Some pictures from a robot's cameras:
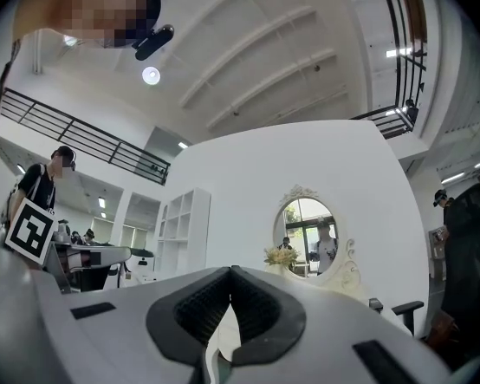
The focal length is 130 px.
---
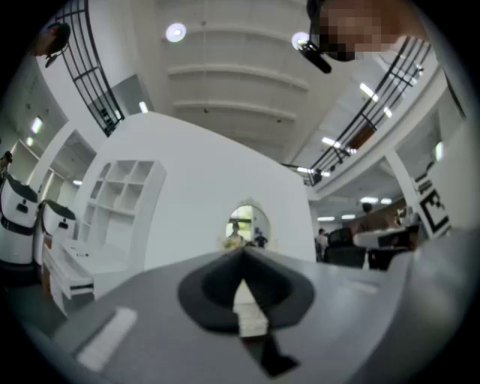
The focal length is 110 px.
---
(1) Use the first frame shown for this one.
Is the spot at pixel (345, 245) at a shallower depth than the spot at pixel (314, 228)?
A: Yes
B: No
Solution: A: Yes
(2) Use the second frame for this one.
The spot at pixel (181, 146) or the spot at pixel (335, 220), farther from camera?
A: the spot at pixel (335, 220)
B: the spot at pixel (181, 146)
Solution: A: the spot at pixel (335, 220)
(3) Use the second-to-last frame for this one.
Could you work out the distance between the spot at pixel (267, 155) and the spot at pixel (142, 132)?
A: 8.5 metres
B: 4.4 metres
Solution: B: 4.4 metres
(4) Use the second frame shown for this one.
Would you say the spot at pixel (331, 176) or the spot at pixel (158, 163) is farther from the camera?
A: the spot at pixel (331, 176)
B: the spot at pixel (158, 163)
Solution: A: the spot at pixel (331, 176)
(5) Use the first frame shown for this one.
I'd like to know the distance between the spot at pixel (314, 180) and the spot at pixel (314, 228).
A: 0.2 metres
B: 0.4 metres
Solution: B: 0.4 metres
